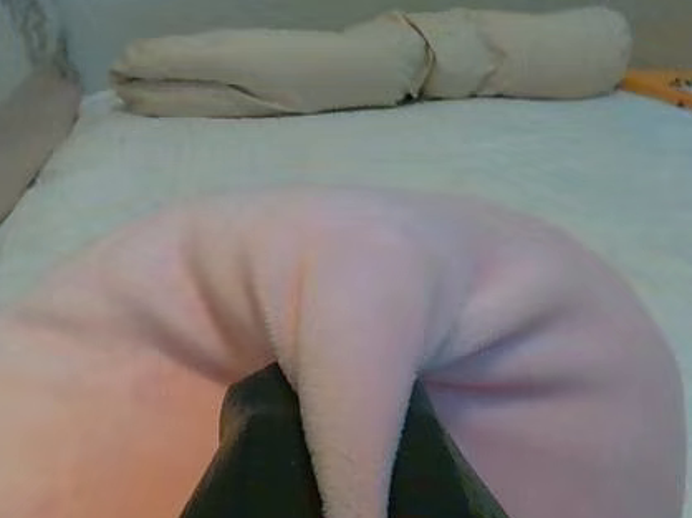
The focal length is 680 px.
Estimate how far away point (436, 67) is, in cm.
109.2
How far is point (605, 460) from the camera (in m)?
0.110
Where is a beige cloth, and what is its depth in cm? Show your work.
Pixel: (388, 60)
Endpoints: (111, 76), (630, 47)
Size in the image = sqrt((630 - 111)^2 + (76 - 47)^2) = 520 px
Actual size ≈ 85.1 cm
Distance = focal length * actual size / size in the image = 680 * 85.1 / 520 = 111.3 cm
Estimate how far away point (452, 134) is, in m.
0.944
